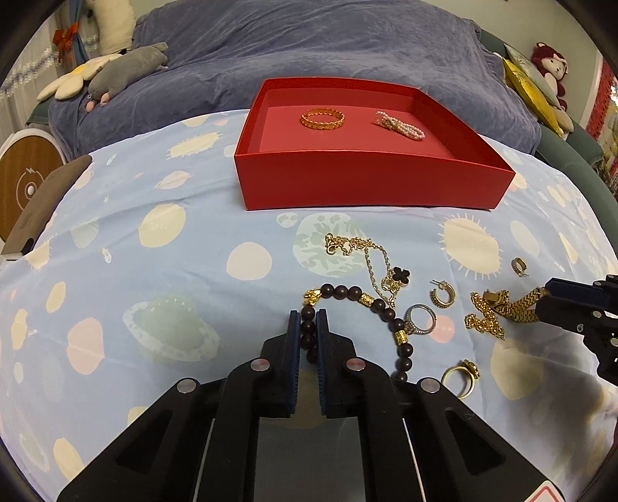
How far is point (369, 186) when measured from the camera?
0.538 ft

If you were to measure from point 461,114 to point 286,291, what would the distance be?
3.015ft

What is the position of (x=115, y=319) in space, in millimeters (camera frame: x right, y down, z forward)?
(-133, 41, 119)

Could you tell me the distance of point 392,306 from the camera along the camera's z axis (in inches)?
5.32

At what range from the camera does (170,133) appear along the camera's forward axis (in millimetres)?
264

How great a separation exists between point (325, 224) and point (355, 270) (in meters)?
0.039

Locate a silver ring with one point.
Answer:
[420, 318]

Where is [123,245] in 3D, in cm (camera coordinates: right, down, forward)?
(-15.4, -1.2, 15.4)

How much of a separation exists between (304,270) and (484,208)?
18.9 cm

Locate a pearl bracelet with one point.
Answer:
(399, 124)

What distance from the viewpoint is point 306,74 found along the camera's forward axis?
56.9cm

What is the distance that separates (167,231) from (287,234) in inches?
3.77

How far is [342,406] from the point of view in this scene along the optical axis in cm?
6.6

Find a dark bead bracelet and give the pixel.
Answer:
[354, 292]

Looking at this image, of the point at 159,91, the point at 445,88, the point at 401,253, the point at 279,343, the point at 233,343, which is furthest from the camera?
the point at 445,88

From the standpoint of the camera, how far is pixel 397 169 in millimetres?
151

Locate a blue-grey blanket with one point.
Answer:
[347, 50]

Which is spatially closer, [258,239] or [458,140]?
[258,239]

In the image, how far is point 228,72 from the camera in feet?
1.838

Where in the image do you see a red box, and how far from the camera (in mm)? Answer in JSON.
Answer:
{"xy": [366, 182], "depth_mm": 160}

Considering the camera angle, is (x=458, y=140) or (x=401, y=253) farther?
(x=458, y=140)

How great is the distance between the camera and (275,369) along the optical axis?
8.0 centimetres

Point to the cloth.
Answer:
(515, 367)
